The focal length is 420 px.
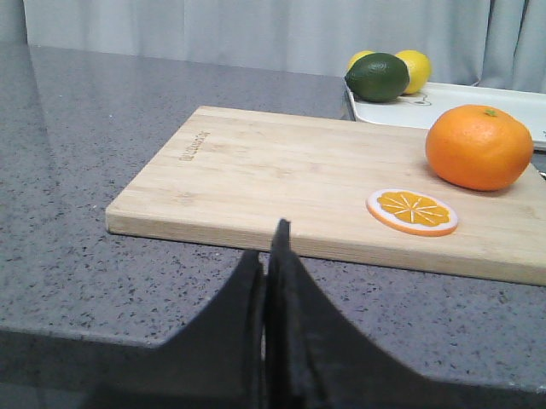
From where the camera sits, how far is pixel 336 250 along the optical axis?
25.3 cm

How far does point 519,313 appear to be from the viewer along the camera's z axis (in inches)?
8.94

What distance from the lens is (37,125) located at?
1.385ft

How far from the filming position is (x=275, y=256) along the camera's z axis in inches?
4.78

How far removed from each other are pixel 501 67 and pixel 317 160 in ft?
1.79

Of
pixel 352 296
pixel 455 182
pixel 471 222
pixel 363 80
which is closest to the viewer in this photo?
pixel 352 296

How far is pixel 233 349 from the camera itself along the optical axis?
6.9 cm

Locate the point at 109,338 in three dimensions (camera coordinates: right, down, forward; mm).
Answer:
(-74, 69, 190)

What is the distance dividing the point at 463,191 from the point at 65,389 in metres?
0.29

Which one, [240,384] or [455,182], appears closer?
[240,384]

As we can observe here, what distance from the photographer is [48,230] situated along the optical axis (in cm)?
26.1

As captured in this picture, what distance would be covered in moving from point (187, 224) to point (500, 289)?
188mm

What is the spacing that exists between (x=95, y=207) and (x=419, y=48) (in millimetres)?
638

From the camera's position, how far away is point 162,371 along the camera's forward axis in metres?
0.06

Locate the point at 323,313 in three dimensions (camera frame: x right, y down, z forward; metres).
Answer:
(0.010, 0.026, 0.084)

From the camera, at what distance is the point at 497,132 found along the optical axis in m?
0.30

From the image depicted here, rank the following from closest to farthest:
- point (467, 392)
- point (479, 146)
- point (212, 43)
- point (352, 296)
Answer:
1. point (467, 392)
2. point (352, 296)
3. point (479, 146)
4. point (212, 43)

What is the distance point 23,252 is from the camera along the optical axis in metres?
0.24

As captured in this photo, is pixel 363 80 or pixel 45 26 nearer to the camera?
pixel 363 80

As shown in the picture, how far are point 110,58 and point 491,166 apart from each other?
660mm

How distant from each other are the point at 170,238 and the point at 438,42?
654mm

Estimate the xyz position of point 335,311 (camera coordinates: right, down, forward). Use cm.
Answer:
(1.3, 2.6, 8.7)

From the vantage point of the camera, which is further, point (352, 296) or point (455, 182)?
point (455, 182)
